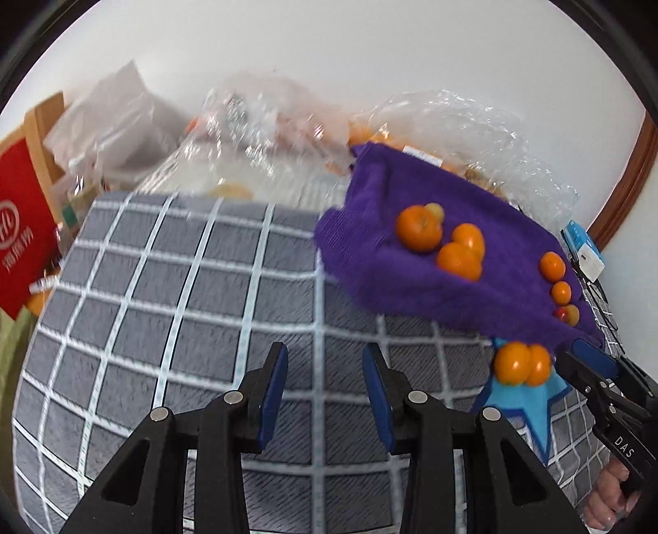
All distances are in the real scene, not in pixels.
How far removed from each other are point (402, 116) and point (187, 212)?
309 millimetres

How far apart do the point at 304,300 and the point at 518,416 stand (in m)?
0.186

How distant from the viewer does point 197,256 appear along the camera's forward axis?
6.15 inches

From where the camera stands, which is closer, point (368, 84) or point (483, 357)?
point (483, 357)

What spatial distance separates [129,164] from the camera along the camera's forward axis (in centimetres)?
27.7

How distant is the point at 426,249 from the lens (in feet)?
0.627

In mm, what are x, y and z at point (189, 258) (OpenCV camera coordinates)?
(-92, -18, 154)

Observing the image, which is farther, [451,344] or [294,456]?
[451,344]

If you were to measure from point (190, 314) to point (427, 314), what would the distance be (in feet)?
0.499

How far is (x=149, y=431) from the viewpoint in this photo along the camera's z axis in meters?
0.053

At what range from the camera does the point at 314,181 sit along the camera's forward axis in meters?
0.235

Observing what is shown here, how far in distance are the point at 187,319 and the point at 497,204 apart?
0.377 meters

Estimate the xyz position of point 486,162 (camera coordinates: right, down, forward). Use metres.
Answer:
(0.265, -0.200, 0.316)

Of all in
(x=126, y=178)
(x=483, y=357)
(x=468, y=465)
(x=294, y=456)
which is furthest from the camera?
(x=126, y=178)

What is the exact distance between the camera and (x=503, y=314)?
153 mm

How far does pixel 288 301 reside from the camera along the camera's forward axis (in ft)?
0.506

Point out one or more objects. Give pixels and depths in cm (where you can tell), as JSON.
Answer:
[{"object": "grey checked cloth", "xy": [185, 329], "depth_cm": 12.8}, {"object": "purple towel", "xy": [485, 279]}, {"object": "red bag", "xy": [21, 247]}]

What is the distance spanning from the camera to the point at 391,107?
0.925 ft
